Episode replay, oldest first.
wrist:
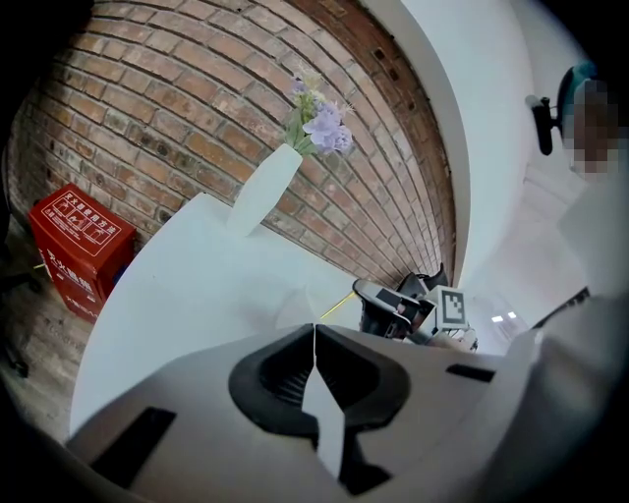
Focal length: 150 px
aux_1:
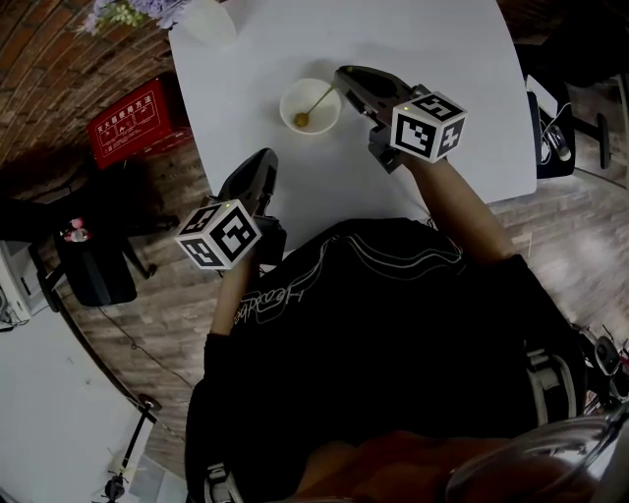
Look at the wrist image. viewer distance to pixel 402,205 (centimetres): 56.8
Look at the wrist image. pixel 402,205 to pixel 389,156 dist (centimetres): 23.1
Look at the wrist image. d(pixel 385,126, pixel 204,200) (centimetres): 56.2
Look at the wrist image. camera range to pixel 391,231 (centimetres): 64.2
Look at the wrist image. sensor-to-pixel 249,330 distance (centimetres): 19.1
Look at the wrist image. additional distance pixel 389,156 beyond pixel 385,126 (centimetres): 6.7
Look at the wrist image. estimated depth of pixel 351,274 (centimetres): 74.7
